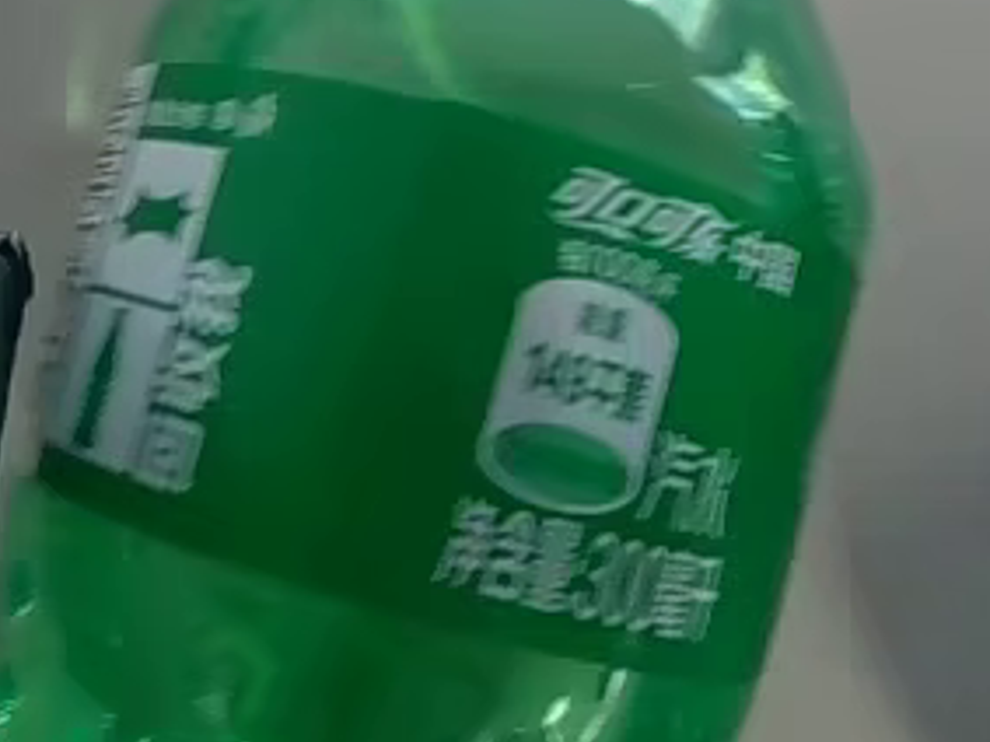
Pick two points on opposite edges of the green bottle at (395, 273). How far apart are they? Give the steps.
Real size ≈ 5.4 cm
Edges: (87, 189), (829, 393)
Size in the image = √((829 - 87)² + (393 - 189)²) = 770 px
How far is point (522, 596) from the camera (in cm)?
8.7
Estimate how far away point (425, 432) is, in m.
0.087
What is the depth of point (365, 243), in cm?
8.9
